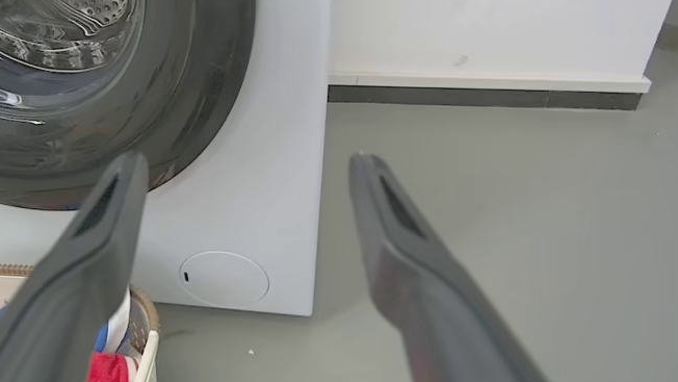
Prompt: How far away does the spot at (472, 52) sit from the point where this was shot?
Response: 109.6 cm

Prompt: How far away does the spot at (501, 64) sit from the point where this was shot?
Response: 111.5 cm

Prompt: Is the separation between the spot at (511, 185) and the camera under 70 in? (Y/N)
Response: Y

